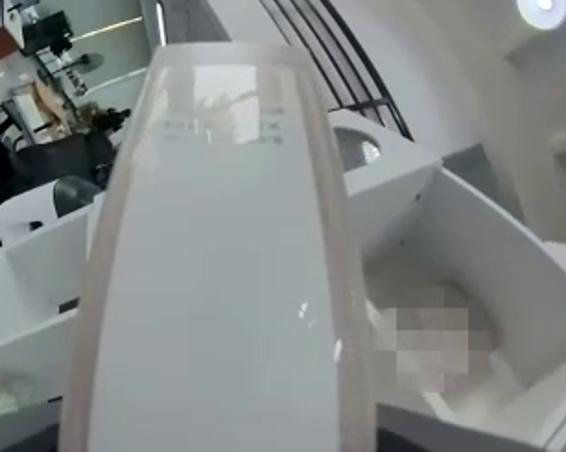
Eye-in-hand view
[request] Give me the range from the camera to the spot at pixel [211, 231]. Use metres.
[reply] About 0.069m from the camera.
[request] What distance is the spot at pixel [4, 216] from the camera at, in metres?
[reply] Roughly 0.804m from the viewpoint.
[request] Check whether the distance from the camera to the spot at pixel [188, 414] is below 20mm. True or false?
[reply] False.
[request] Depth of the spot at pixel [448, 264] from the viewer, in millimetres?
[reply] 556mm, roughly.
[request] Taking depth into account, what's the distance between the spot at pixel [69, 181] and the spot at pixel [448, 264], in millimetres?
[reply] About 1372mm.
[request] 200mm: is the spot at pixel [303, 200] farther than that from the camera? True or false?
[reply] False.
